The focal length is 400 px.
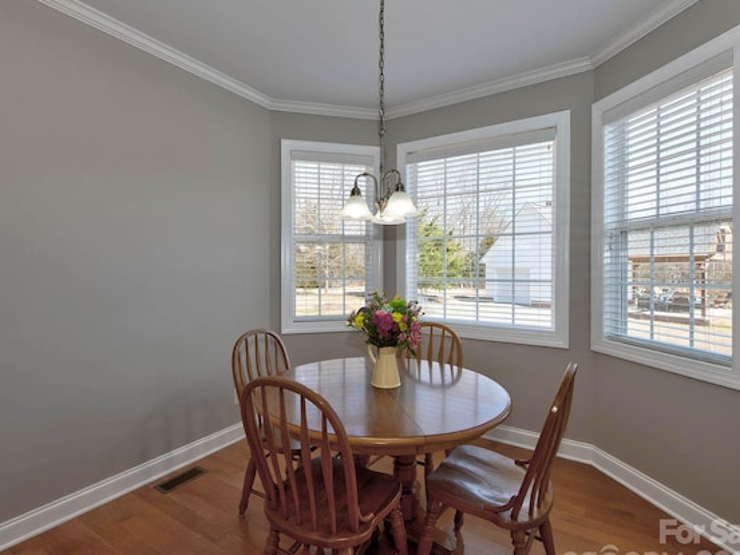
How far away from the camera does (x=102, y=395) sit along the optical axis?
2.27m

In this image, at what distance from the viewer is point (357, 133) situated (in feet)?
11.5

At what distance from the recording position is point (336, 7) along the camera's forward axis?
2157mm

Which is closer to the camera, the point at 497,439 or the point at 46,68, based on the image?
the point at 46,68

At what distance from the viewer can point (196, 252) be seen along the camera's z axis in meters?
2.78

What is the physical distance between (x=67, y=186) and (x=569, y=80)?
10.5 ft

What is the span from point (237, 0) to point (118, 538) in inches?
111

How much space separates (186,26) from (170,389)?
7.43 ft

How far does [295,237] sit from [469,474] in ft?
7.72

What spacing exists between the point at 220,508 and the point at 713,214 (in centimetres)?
297

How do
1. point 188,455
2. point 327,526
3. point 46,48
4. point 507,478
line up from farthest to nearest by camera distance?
point 188,455, point 46,48, point 507,478, point 327,526

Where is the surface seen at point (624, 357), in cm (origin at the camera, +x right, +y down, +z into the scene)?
(155, 49, 243)

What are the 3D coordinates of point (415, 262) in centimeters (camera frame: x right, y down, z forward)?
(40, -13, 344)

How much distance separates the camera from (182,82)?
106 inches

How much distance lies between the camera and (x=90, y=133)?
2.20 meters

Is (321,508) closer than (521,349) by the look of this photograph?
Yes

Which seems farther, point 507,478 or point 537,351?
point 537,351

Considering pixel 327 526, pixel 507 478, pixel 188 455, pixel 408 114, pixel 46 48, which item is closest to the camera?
pixel 327 526

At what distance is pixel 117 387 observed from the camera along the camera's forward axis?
2.34 metres

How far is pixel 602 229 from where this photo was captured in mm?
2582

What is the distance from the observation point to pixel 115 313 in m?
2.32

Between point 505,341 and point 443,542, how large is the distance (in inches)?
60.1

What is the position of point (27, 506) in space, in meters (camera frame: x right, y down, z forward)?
(-1.70, 1.14, 1.97)
